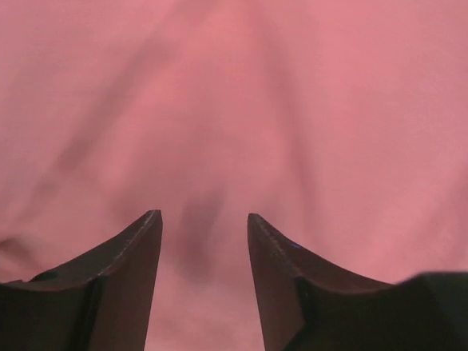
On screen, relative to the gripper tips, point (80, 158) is higher.
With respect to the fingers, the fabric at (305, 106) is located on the right.
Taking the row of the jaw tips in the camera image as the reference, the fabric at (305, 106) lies above it.
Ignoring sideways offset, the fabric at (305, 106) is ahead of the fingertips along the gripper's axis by 2.1 inches.
